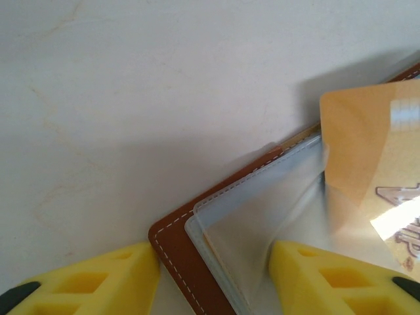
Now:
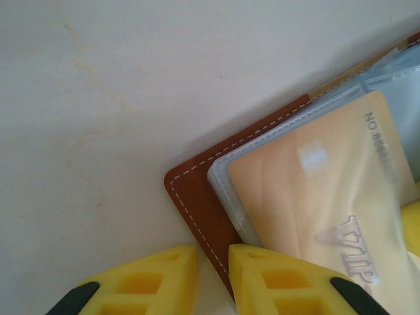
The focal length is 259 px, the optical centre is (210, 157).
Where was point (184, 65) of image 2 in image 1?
[143, 128]
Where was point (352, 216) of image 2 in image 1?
hidden
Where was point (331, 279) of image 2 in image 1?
on the gripper
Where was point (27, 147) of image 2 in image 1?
out of view
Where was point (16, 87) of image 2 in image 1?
out of view
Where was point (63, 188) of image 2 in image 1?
[36, 243]
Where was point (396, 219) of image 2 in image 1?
hidden
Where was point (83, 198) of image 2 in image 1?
[54, 251]
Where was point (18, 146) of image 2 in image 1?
out of view
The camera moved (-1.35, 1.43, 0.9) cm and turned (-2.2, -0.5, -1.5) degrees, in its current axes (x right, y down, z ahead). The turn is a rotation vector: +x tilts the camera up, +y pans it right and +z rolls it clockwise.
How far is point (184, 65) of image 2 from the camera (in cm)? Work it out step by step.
Match in image 1: (143, 128)
Lens distortion: small
Without the rotation = (143, 128) rotated by (2.2, 0.5, 1.5) degrees = (146, 116)
Parallax in y = 116 - 65 = 51 px
Pixels from centre = 116 - 157 = -41 px
Depth = (focal length × move down - pixels from centre × move ahead) / parallax = (259 × 1.43 - (-41) × 0.9) / 51 = (370.37 - (-36.9)) / 51 = 407.27 / 51 = 8.0 cm
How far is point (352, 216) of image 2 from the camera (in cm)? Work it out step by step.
Match in image 1: hidden, so can't triangulate
Estimated depth ≈ 8.2 cm
